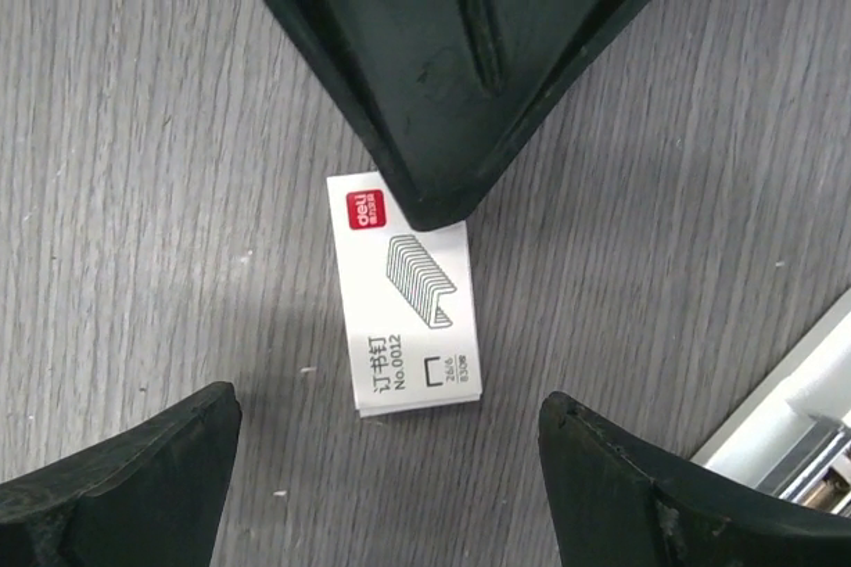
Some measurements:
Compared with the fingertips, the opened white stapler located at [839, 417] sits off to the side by 0.11 m right.
